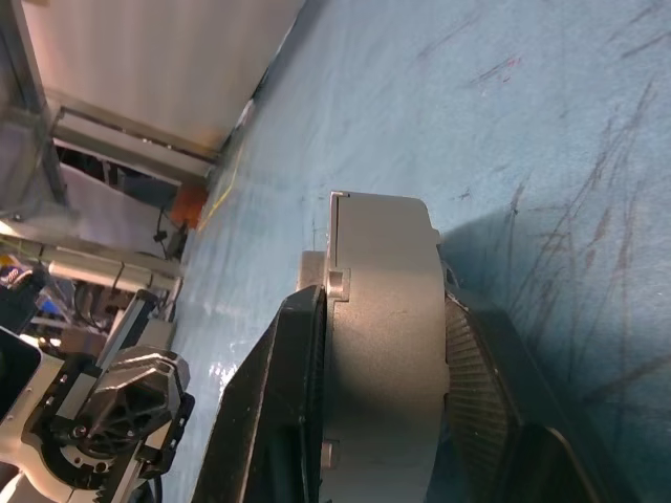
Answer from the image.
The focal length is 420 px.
dist the spot at 411,68 to the housing seen at 383,347 (mm)	186
3D dist the spot at 509,345 to the spot at 373,242 (mm)	37
Euclidean distance the spot at 565,250 to the spot at 447,127 (mm)	86
depth to the housing seen at 383,347 (mm)	81
